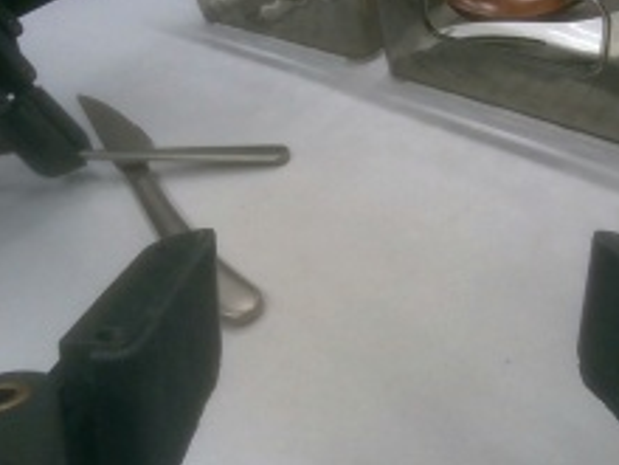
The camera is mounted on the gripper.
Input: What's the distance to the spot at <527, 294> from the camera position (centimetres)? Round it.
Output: approx. 20 cm
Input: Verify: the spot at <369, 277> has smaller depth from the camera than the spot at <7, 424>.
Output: no
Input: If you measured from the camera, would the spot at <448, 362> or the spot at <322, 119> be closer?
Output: the spot at <448, 362>
